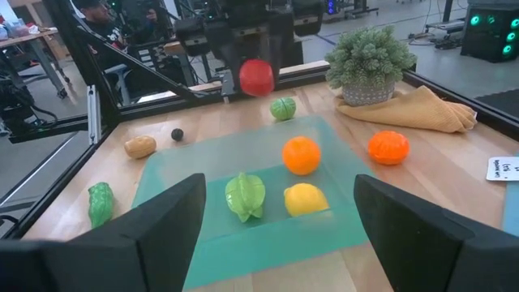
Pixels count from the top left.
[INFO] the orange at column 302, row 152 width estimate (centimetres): 5.1
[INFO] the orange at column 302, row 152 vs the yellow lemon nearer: yellow lemon
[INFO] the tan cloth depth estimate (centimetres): 43.2
